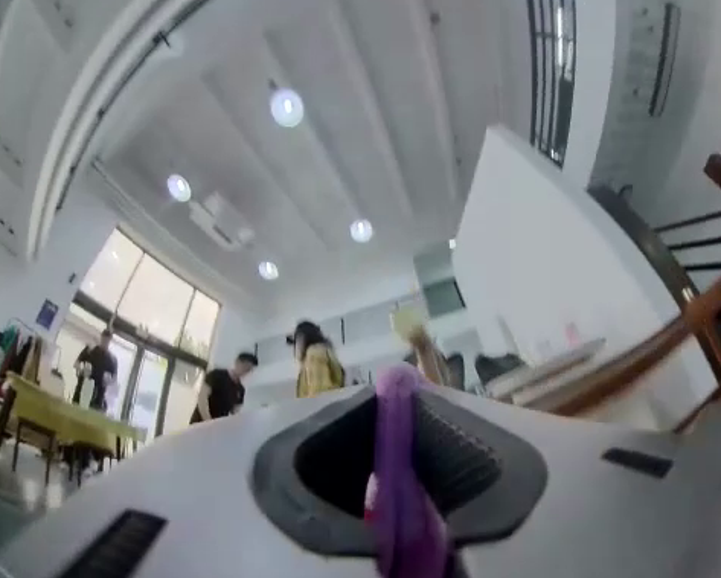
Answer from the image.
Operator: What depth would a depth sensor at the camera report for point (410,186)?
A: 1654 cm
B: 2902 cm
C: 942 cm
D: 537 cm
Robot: D
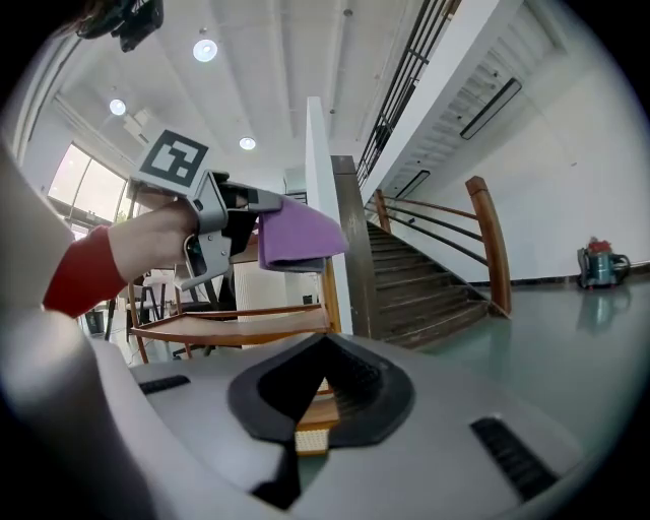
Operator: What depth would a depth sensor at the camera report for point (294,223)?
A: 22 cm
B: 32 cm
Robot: A
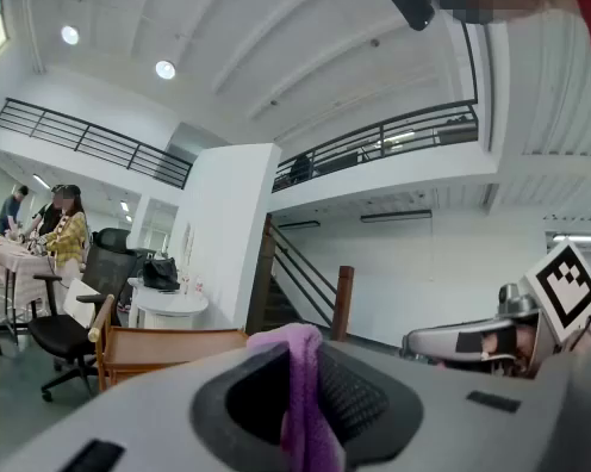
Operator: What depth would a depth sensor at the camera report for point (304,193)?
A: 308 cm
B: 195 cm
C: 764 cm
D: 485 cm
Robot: A
